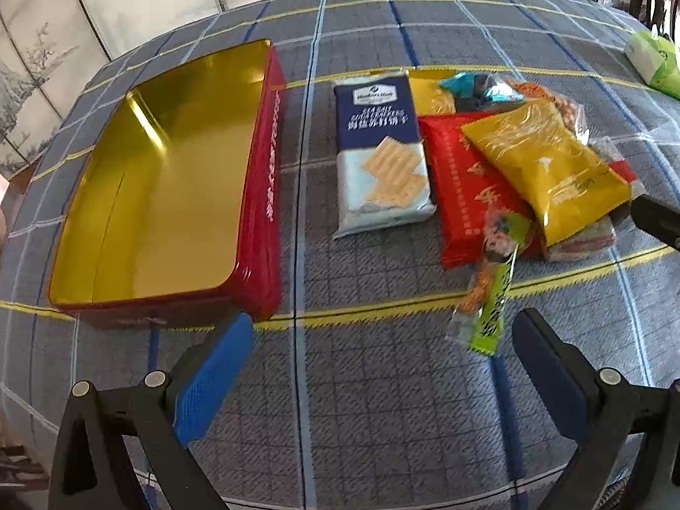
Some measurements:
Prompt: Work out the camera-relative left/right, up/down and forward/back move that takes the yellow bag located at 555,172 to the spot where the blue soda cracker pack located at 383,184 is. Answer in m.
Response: left: 0.095, down: 0.006, forward: 0.024

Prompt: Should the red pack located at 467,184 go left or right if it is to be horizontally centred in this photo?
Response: left

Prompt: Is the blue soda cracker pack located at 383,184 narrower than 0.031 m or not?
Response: no

